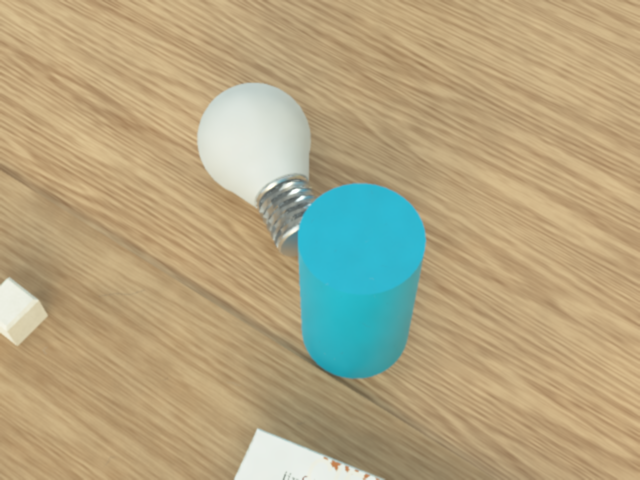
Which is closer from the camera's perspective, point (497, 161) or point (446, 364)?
point (446, 364)

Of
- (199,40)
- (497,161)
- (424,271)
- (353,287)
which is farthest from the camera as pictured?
(199,40)

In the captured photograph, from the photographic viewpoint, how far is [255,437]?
362 mm

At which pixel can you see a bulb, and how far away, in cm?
(261, 155), 40.5 cm

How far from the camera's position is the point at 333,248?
340mm

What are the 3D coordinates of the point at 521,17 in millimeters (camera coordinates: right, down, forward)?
(105, -116, 499)

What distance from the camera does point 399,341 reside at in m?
0.39

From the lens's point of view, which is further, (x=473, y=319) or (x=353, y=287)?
(x=473, y=319)

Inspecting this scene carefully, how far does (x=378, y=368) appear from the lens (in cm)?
39.6

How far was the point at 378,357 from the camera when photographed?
38.5 centimetres

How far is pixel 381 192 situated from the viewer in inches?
13.86

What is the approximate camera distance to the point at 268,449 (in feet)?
1.18

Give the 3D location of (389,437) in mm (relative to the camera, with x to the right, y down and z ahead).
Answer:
(28, 80, 385)

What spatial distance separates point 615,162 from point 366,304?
0.18 meters

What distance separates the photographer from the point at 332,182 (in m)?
0.45

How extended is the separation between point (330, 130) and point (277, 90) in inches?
2.02

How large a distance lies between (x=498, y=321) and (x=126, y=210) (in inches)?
6.93

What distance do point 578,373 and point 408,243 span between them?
0.11 metres
